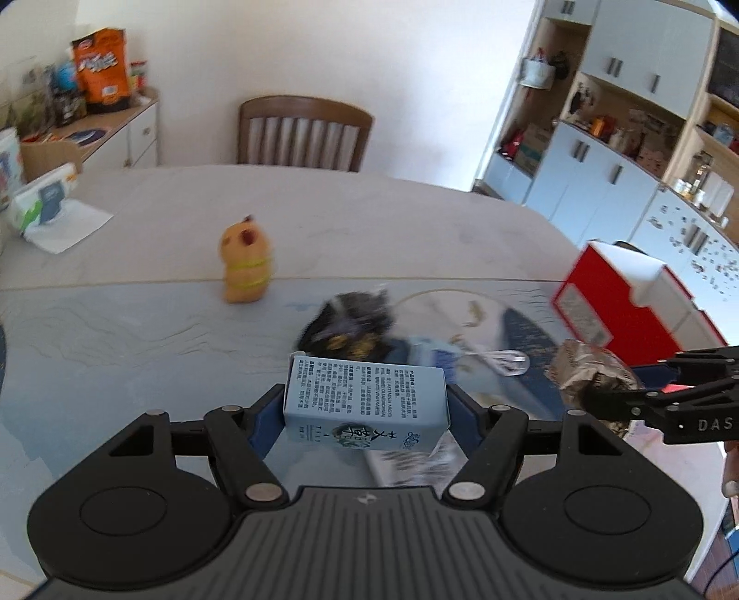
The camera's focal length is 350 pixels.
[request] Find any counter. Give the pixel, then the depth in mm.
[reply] 161,323, 269 mm
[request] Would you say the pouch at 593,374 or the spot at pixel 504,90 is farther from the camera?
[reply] The spot at pixel 504,90.
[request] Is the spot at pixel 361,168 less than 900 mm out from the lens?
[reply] No.
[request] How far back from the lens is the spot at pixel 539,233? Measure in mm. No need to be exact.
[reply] Approximately 628 mm.
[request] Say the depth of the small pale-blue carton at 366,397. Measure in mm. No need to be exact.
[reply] Approximately 129 mm.
